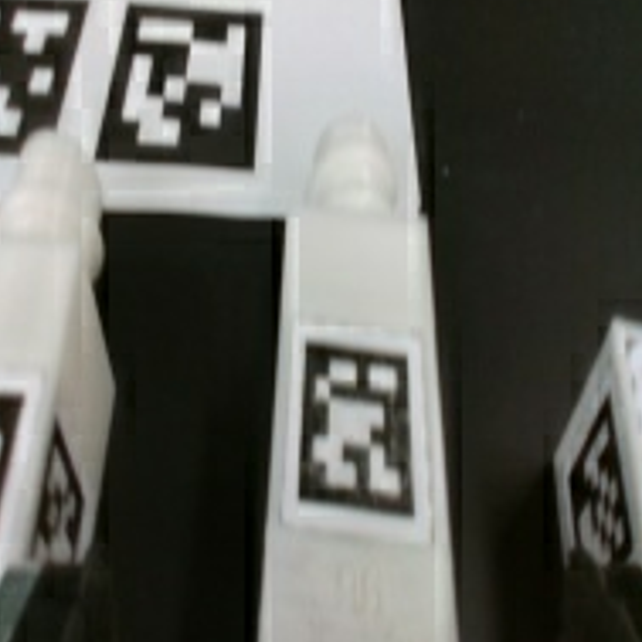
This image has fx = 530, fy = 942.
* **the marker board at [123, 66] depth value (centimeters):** 18
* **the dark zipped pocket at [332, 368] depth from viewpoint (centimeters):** dark zipped pocket not found
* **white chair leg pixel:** [354, 422]
